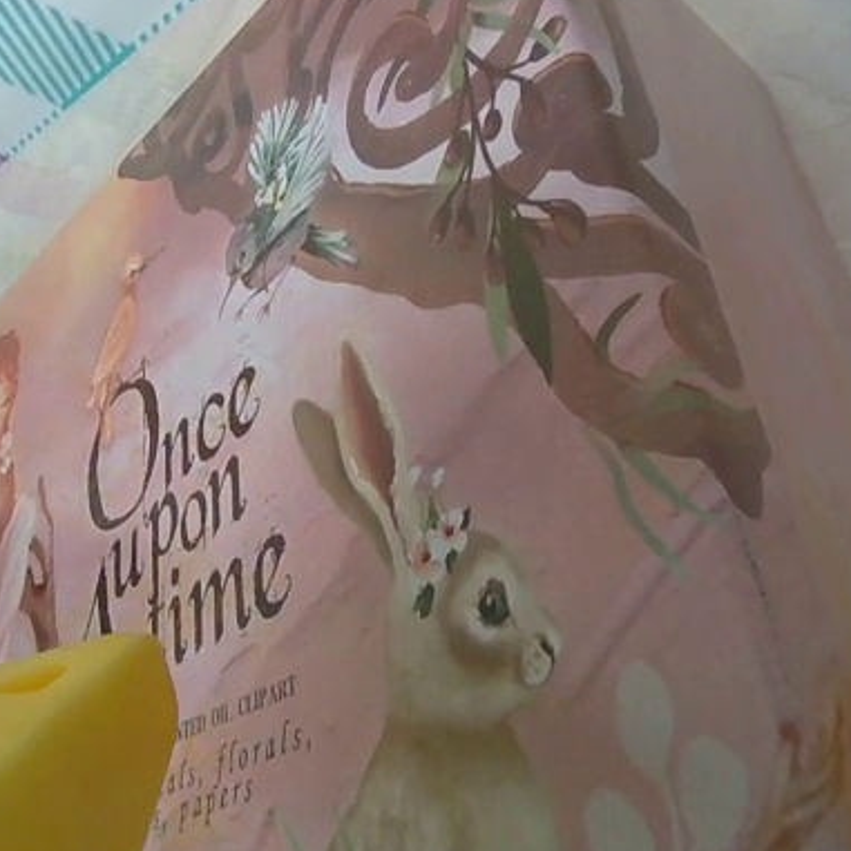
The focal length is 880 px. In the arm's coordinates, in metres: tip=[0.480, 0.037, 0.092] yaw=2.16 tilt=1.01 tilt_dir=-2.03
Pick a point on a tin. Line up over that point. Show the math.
Tin: at (490, 476)
Spot straight below the gripper: (539, 675)
Offset right in the picture ≈ 0.001 m
Offset up in the picture ≈ 0.019 m
Picture right, in the arm's axes = (cos(yaw), sin(yaw)) = (cos(2.16), sin(2.16)) = (-0.556, 0.831)
Picture up, in the arm's axes = (-sin(yaw), cos(yaw)) = (-0.831, -0.556)
Move = offset right · picture right + offset up · picture up = 0.001 · (-0.556, 0.831) + 0.019 · (-0.831, -0.556) = (-0.016, -0.010) m
Target = tip + move = (0.480, 0.037) + (-0.016, -0.010) = (0.464, 0.027) m
Length of the move = √((-0.016)² + (-0.010)²) = 0.019 m
Lined up to begin with (within 0.02 m)? 0.019 < 0.02, so yes
